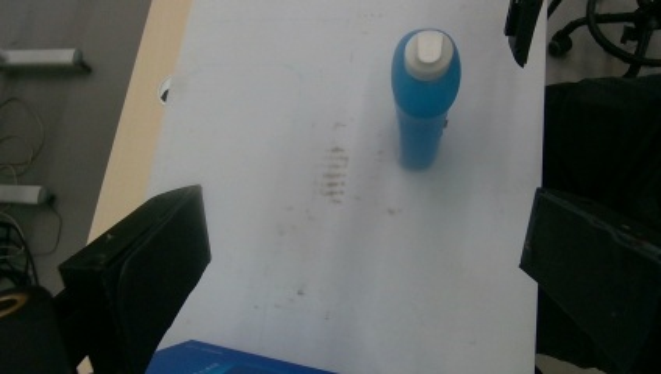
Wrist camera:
Jaw opening for the white cap in m? Just the number. 0.033
What's the depth of the blue box in this frame in m? Just the number. 0.359
Guess how far the white cap is from the lens. [m] Just the number. 0.225
